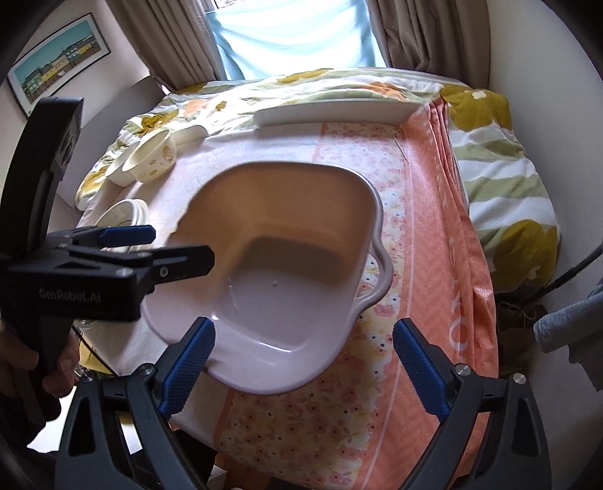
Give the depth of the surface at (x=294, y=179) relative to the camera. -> The z-distance from the camera to the surface at (x=294, y=179) is 16.7 cm.
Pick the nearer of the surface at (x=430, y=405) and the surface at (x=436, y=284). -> Of the surface at (x=430, y=405) and the surface at (x=436, y=284), the shallower in depth is the surface at (x=430, y=405).
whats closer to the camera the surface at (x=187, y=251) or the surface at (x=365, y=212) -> Of the surface at (x=187, y=251) and the surface at (x=365, y=212), the shallower in depth is the surface at (x=187, y=251).
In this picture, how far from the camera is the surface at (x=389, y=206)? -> The surface at (x=389, y=206) sits 20.0 cm from the camera.
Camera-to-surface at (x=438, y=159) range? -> The distance between the camera and the surface at (x=438, y=159) comes out to 16.7 cm.
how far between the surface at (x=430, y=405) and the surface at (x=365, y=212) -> The segment joining the surface at (x=430, y=405) and the surface at (x=365, y=212) has a length of 11.5 cm.
